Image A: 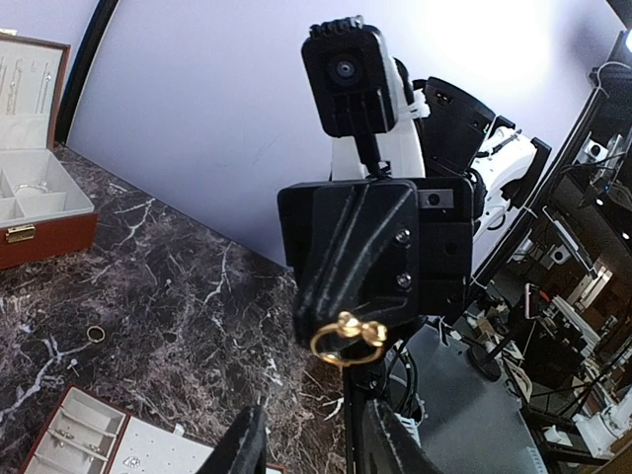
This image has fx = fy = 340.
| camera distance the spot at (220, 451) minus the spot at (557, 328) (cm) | -274.8 |
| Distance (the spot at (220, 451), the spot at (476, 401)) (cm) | 68.0 |
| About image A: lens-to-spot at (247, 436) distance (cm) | 7.1 |
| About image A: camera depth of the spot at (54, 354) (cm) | 25.2 |
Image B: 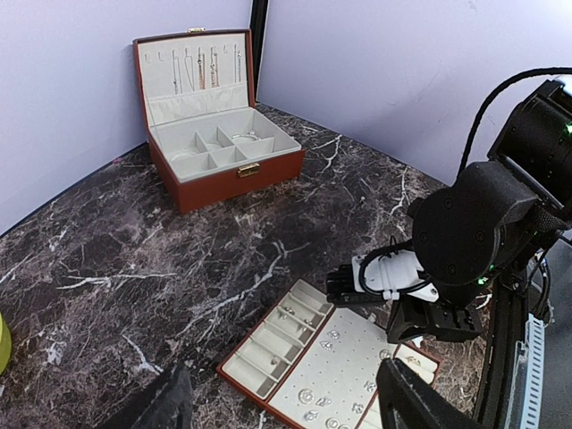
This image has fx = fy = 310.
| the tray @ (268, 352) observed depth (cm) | 30.4 |
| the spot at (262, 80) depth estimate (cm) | 83.8 |
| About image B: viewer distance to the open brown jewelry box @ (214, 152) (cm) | 51.8 |
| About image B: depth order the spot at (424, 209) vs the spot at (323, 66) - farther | spot at (323, 66) |
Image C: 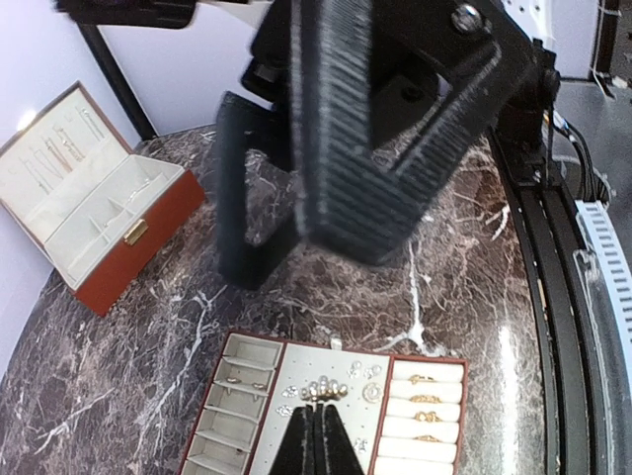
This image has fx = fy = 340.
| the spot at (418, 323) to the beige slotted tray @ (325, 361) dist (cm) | 9.1 |
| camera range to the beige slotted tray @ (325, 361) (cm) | 26.1 |
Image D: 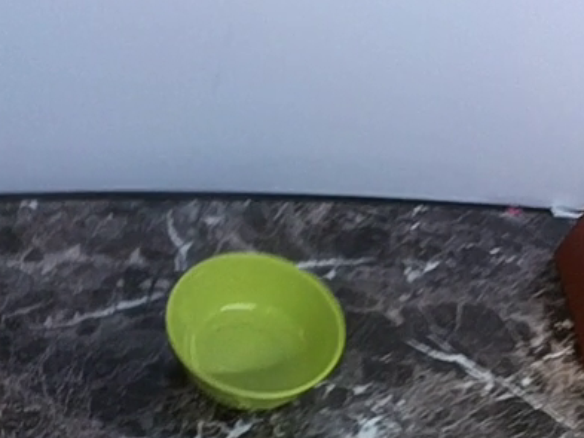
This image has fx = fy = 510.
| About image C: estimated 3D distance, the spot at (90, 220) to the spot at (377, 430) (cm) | 51.4 |
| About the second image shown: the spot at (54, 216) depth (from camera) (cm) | 41.0 |
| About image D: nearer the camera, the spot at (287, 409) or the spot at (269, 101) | spot at (287, 409) |
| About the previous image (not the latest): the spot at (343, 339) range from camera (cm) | 29.5 |
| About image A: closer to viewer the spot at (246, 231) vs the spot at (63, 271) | spot at (63, 271) |
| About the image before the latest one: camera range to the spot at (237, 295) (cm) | 35.5 |
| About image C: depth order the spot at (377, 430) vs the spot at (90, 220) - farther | spot at (90, 220) |
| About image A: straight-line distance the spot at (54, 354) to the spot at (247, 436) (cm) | 30.2 |
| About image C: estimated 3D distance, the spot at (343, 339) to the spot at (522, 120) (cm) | 33.3 |
